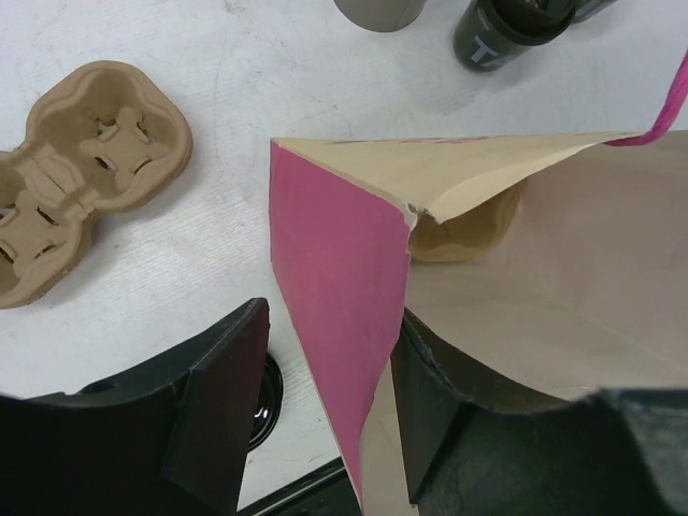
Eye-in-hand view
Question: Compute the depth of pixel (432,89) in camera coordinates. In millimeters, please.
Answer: About 441 mm from the camera.

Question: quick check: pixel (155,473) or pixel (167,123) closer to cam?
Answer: Should be pixel (155,473).

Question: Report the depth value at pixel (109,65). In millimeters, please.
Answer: About 328 mm.

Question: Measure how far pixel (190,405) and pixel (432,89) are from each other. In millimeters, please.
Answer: Somewhere around 437 mm.

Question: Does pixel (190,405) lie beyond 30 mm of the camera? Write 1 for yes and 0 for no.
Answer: 1

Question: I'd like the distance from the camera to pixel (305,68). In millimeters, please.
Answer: About 417 mm.

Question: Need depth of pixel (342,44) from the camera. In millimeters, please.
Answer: Estimated at 424 mm.

